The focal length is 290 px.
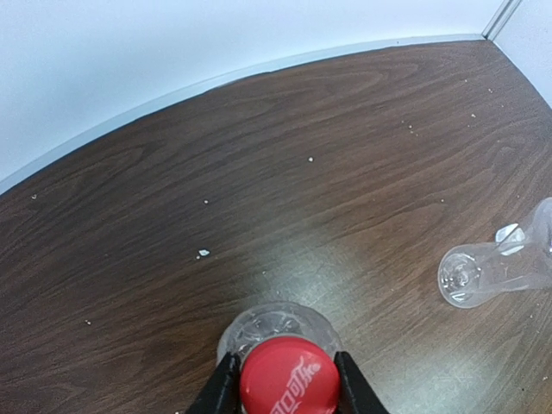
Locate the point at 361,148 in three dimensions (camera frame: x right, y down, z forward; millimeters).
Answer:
(85, -73, 301)

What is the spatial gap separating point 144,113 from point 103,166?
0.257ft

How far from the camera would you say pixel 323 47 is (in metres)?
0.366

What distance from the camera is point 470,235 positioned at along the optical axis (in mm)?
278

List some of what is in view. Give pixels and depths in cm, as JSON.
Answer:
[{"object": "red cap", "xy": [289, 379], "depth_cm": 7.2}]

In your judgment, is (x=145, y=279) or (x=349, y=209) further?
(x=349, y=209)

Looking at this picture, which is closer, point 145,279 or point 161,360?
point 161,360

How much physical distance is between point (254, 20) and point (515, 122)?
44.6 centimetres

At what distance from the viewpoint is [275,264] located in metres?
0.246

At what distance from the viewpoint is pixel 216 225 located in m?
0.253

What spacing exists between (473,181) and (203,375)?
360 millimetres

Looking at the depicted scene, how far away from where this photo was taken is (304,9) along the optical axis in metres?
0.294

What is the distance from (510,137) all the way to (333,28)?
12.62 inches

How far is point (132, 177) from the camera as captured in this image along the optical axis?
261 mm

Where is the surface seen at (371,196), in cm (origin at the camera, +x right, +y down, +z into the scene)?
(8.8, -2.0, 28.1)

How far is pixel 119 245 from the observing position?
0.236 metres

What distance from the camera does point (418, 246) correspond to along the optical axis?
0.875ft

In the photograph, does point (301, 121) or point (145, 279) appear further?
point (301, 121)
